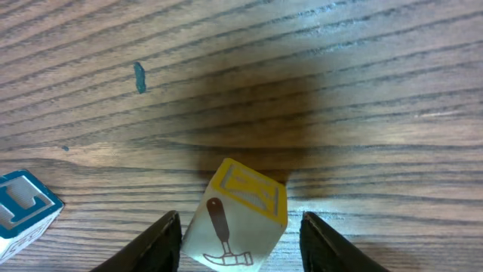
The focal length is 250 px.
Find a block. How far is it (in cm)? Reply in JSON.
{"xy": [237, 227], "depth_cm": 8.2}
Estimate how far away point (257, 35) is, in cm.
9.6
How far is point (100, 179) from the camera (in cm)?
12.5
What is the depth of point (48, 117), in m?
0.12
